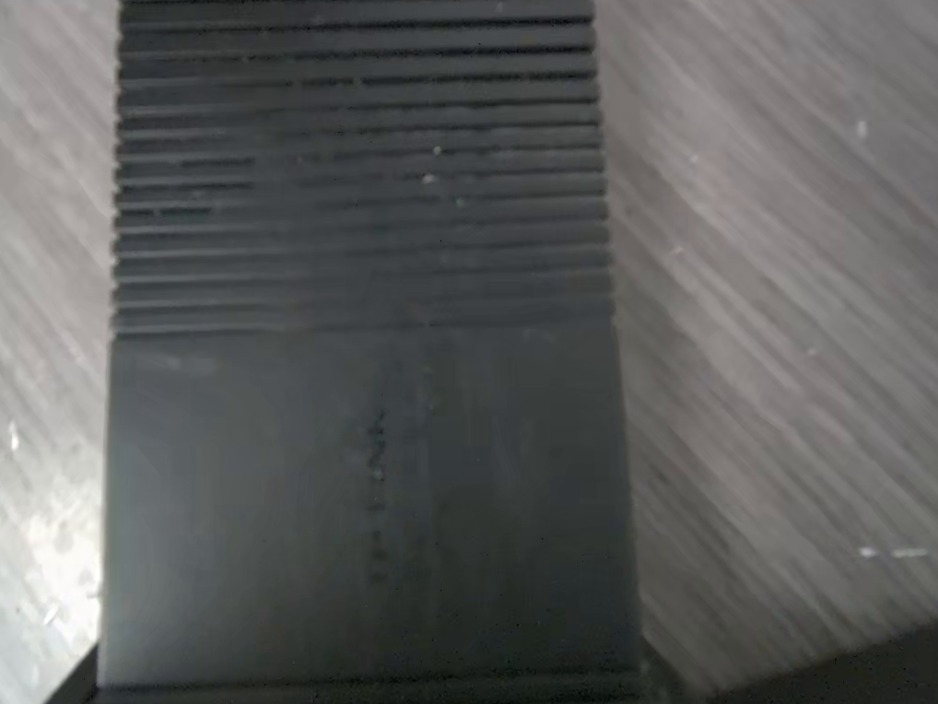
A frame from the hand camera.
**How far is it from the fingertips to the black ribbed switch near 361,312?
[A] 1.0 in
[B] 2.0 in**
[B] 2.0 in

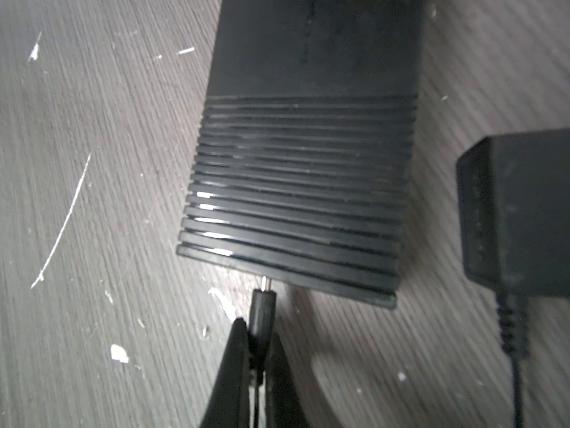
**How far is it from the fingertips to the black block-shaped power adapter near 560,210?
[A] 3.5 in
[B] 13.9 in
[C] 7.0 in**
[A] 3.5 in

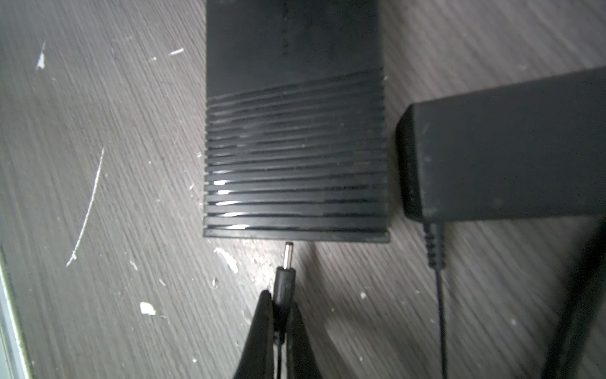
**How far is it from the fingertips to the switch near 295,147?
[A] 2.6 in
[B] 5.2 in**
[A] 2.6 in

